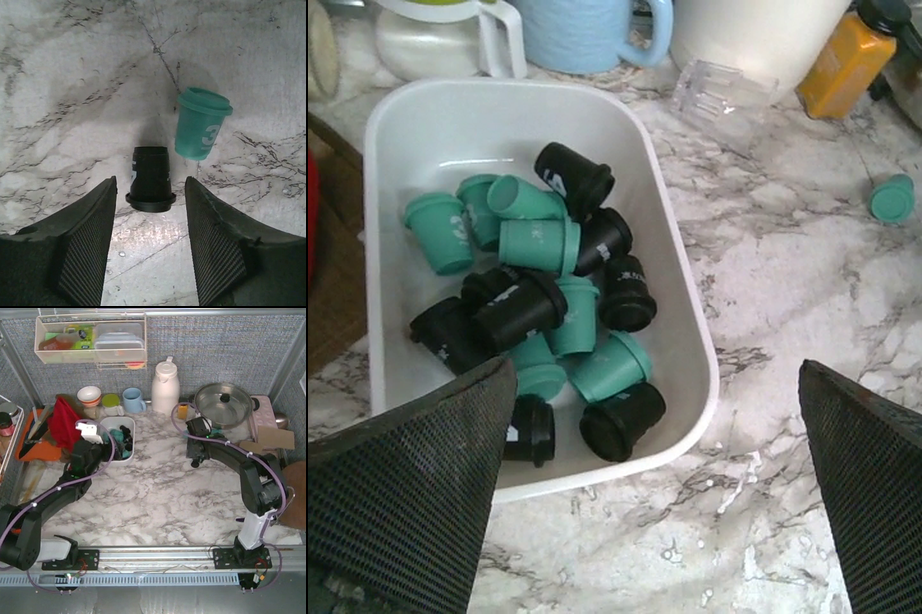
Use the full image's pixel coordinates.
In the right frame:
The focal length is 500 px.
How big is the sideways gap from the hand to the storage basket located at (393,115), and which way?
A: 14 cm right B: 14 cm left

B

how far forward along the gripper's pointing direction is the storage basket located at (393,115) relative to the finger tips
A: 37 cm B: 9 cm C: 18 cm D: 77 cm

C

